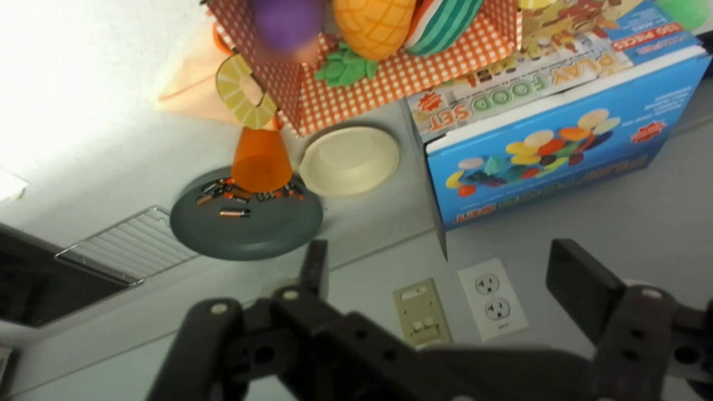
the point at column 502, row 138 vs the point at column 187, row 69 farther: The point at column 187, row 69.
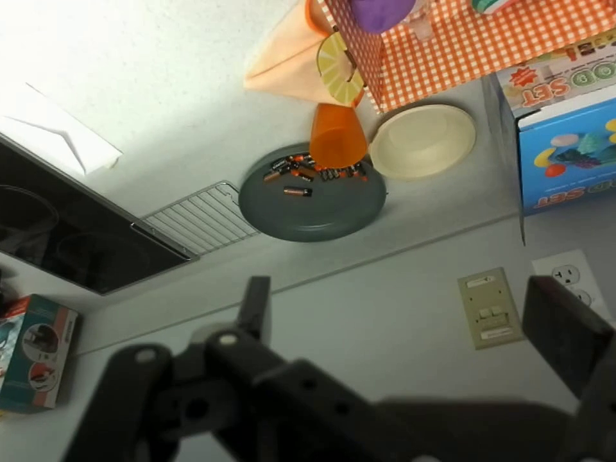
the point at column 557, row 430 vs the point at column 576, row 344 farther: The point at column 576, row 344.
